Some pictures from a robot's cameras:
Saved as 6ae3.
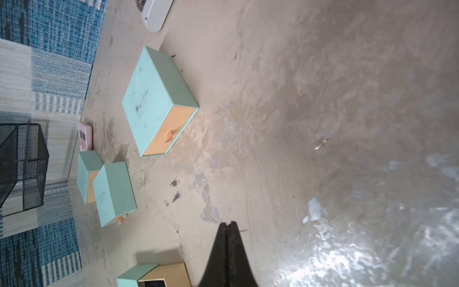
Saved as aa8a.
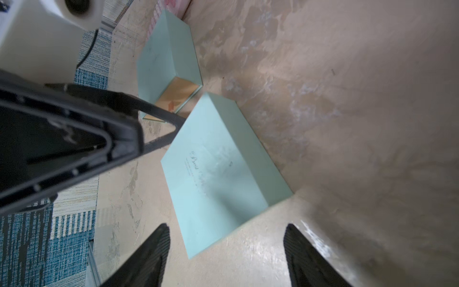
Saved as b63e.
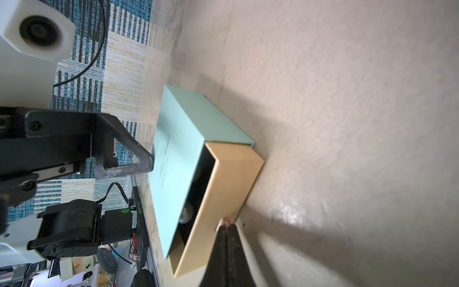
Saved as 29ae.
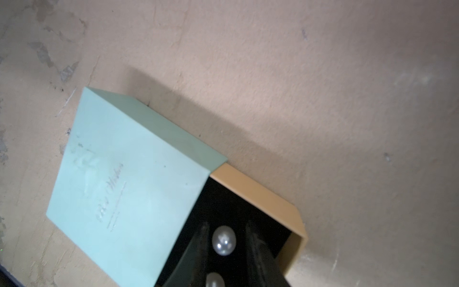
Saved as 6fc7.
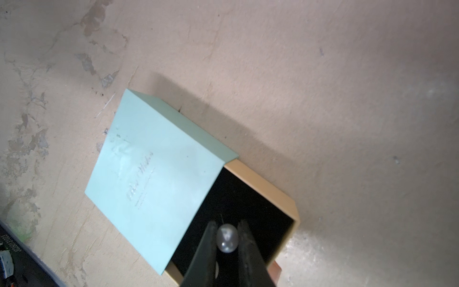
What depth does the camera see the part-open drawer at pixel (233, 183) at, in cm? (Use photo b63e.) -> 8.9 cm
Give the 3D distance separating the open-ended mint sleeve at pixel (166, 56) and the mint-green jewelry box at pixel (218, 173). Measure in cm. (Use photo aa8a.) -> 14.2 cm
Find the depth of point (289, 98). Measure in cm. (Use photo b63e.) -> 8.2 cm
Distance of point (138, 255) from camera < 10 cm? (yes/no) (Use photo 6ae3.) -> no
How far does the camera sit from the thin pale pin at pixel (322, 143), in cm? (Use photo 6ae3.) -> 12.0 cm
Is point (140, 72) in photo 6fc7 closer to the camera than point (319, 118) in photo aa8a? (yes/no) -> no
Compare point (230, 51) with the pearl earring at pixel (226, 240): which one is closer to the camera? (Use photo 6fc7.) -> the pearl earring at pixel (226, 240)
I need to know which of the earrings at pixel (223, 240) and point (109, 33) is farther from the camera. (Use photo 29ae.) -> point (109, 33)
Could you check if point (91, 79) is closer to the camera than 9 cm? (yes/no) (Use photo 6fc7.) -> no
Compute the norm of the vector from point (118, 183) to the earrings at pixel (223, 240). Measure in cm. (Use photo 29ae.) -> 7.2 cm
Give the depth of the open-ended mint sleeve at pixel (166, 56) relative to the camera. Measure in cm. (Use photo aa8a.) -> 18.2 cm
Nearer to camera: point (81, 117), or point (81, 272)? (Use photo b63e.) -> point (81, 117)
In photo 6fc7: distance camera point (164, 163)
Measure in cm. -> 11.5 cm
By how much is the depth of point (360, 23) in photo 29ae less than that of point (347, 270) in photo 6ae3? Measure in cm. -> 2.4 cm
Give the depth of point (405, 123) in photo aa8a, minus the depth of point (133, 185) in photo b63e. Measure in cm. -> -41.6 cm
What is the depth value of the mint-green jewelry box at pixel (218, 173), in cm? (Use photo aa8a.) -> 12.1 cm
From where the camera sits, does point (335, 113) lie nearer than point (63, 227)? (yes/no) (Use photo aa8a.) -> yes
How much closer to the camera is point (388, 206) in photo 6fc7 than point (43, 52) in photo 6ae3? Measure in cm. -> 28.8 cm
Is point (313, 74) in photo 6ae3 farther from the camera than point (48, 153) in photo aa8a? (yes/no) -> yes
